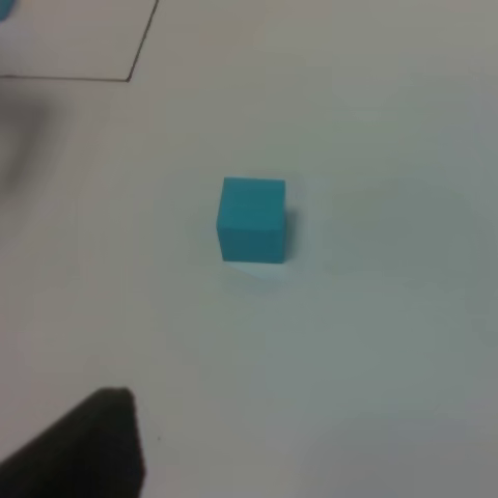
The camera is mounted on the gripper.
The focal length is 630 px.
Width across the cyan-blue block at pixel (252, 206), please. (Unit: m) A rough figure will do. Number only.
0.04
